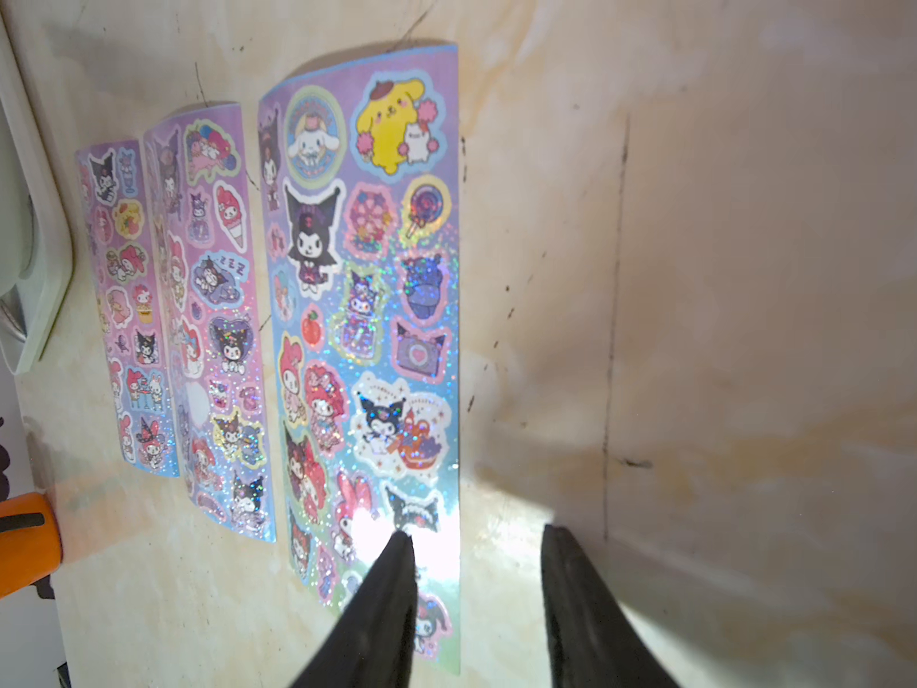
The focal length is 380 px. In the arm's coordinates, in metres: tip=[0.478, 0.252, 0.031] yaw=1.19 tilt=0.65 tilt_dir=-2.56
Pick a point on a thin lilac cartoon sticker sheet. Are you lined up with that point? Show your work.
Thin lilac cartoon sticker sheet: at (108, 163)
Going straight down, the gripper lands at: (501, 529)
Gap right in the picture ≈ -0.229 m
Gap up in the picture ≈ 0.118 m
Picture right, in the arm's axes = (cos(yaw), sin(yaw)) = (cos(1.19), sin(1.19)) = (0.372, 0.928)
Picture up, in the arm's axes = (-sin(yaw), cos(yaw)) = (-0.928, 0.372)
Move = gap right × picture right + gap up × picture up = -0.229 × (0.372, 0.928) + 0.118 × (-0.928, 0.372) = (-0.195, -0.169) m
Goal = tip + move = (0.478, 0.252) + (-0.195, -0.169) = (0.283, 0.083) m
Distance to move = √((-0.195)² + (-0.169)²) = 0.258 m
Lined up (within 0.02 m)? 0.258 ≥ 0.02, so no
